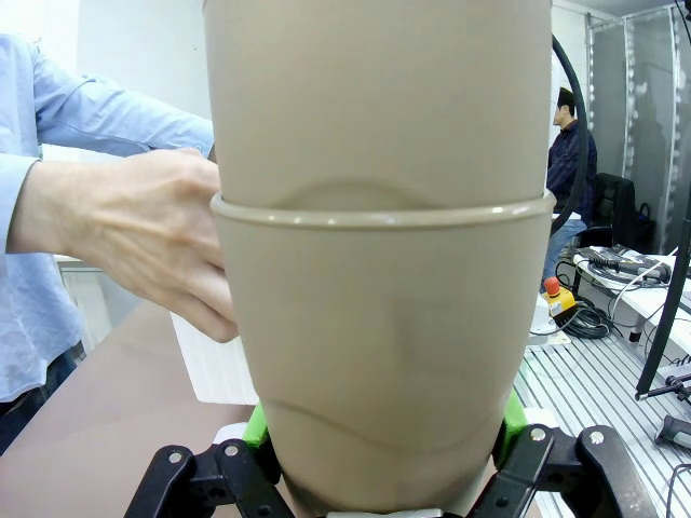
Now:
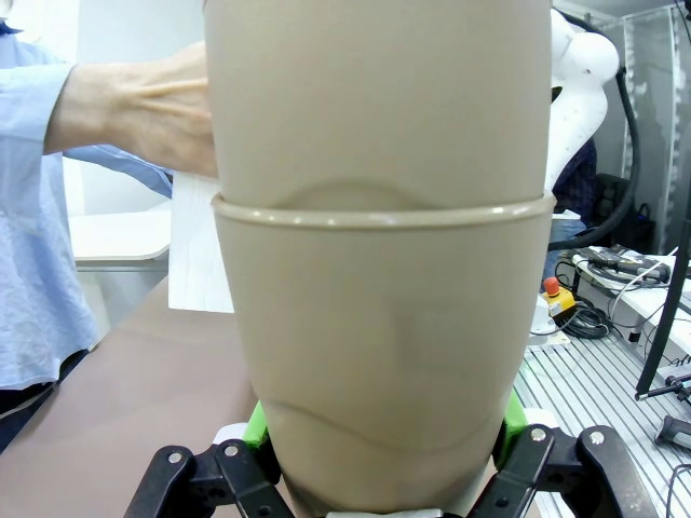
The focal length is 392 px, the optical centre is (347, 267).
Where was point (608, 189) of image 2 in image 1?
[608, 189]
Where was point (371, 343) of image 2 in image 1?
[367, 342]
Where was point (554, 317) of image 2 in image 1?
[554, 317]
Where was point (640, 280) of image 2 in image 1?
[641, 279]
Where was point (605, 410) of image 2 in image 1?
[605, 410]
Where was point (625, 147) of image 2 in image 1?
[626, 146]
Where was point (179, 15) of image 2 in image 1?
[179, 15]
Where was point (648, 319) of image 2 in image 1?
[648, 319]
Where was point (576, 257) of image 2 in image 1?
[576, 257]
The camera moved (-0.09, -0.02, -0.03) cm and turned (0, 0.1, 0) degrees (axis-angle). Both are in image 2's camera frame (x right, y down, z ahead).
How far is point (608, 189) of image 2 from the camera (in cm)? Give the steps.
Match in image 1: (608, 189)
Lens distortion: too large to triangulate
Estimated depth: about 251.5 cm
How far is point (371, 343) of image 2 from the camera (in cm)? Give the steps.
Match in image 1: (367, 342)
Lens distortion: small
Without the rotation = (367, 342) rotated by (0, -0.1, 0) degrees = (366, 342)
Shift in x = 366 - 371 = -5 px, too small to triangulate
Estimated depth: about 6.9 cm
